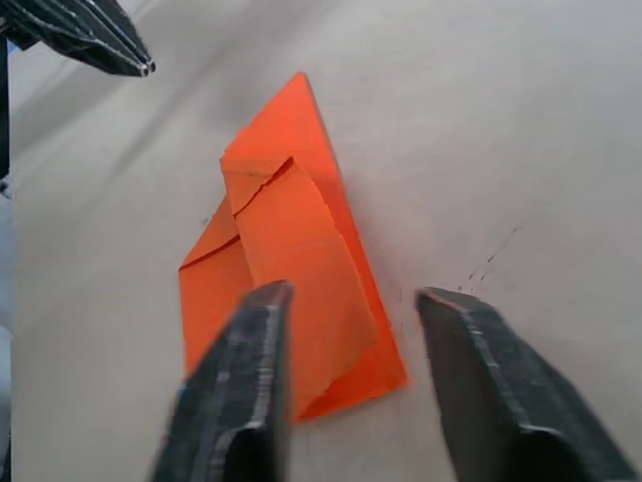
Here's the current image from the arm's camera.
pixel (141, 98) or pixel (172, 217) farther away: Pixel (141, 98)
pixel (518, 98) or pixel (281, 82) farther away: Pixel (281, 82)
pixel (17, 422) or pixel (57, 167) farther away: Pixel (57, 167)
direct distance pixel (172, 217)–pixel (141, 98): 100 mm
camera depth of pixel (306, 58): 205 mm
